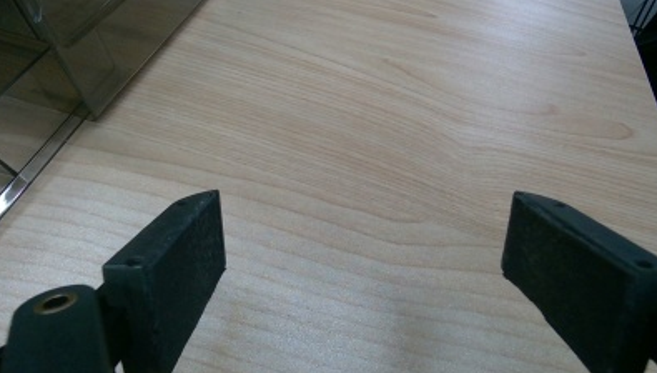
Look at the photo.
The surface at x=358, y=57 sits 7.9 inches from the camera.
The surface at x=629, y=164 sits 7.1 inches from the camera.
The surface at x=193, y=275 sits 3.2 inches from the camera.
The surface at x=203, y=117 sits 6.5 inches from the camera.
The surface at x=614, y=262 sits 2.4 inches from the camera.
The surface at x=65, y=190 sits 5.4 inches from the camera.
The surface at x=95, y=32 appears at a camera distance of 5.5 inches.
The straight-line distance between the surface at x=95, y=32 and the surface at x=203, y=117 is 2.0 inches.
